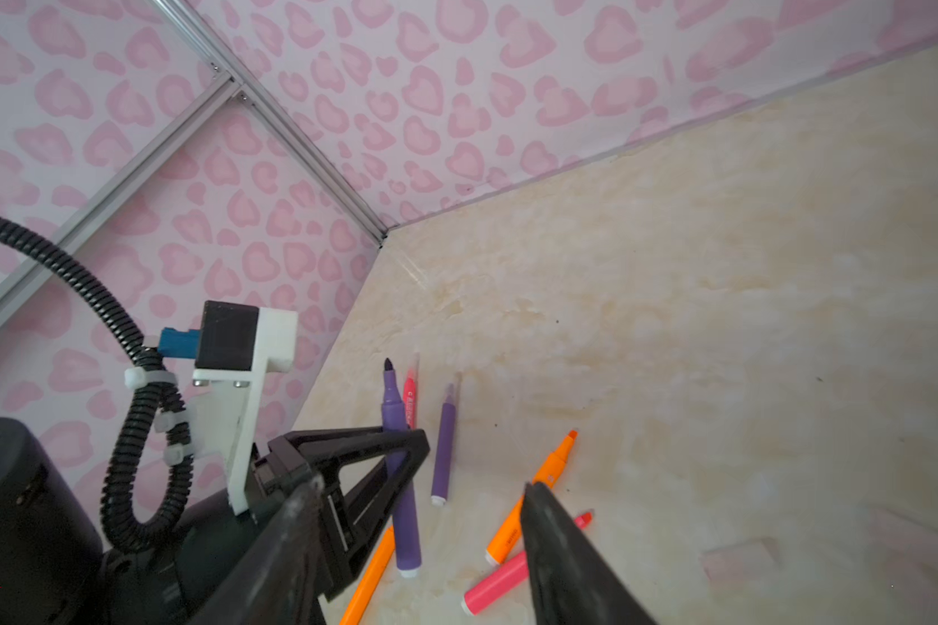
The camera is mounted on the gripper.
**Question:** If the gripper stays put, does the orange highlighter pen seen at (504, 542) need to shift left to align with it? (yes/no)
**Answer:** Yes.

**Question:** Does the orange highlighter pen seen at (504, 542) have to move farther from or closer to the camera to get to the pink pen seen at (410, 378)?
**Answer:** Farther.

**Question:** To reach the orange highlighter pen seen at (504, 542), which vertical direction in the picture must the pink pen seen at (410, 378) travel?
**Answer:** Down.

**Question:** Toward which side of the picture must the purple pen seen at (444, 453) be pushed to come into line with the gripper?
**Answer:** Left.

